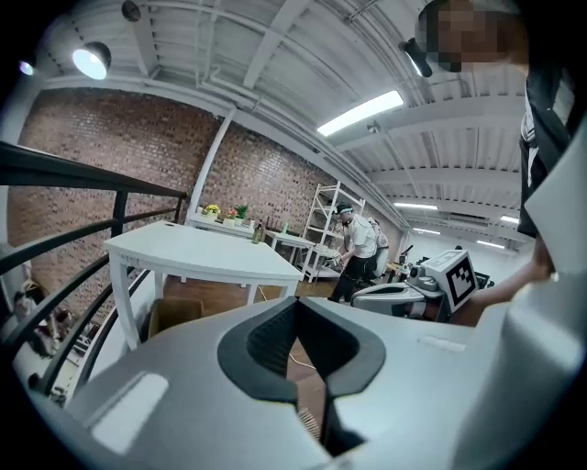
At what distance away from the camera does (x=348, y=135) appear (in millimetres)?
1997

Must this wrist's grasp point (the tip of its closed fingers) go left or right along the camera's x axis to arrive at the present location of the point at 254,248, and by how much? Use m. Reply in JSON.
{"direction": "left", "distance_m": 0.262}

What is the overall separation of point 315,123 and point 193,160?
6.932 feet

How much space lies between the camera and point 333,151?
233.9 cm

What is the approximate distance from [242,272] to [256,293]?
1294mm

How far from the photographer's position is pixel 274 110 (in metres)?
1.666

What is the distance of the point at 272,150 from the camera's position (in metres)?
2.199

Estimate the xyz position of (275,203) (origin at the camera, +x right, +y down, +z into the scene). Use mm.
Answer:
(-346, -558, 2429)

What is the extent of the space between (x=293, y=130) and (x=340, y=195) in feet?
4.771

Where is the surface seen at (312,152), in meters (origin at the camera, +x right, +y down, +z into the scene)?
(0.355, -1.680, 2.599)

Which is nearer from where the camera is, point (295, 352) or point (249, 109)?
point (295, 352)

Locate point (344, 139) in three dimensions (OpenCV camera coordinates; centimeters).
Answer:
(86.7, -167.9, 208.1)

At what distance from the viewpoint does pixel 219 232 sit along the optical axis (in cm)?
138.0

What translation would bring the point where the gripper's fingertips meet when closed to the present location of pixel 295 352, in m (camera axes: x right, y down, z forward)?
(-0.002, 0.875, 0.792)

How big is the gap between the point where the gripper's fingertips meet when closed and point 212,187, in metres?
2.283

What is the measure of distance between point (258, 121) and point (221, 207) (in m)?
1.584

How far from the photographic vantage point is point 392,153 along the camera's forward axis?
223.6cm

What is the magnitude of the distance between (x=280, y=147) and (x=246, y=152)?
638mm

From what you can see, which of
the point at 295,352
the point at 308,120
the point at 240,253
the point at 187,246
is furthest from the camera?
the point at 308,120

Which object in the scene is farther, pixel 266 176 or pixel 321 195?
pixel 321 195

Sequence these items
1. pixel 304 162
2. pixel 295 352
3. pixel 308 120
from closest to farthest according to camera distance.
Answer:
pixel 295 352
pixel 308 120
pixel 304 162

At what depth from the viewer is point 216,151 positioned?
69.50 inches

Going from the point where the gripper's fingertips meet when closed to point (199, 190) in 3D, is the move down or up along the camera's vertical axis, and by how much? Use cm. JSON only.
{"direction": "up", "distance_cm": 66.3}

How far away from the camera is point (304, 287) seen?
7.118 ft

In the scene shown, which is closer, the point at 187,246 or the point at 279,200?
the point at 187,246

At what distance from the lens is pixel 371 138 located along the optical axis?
5.612ft

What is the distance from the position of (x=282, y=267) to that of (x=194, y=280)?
1356mm
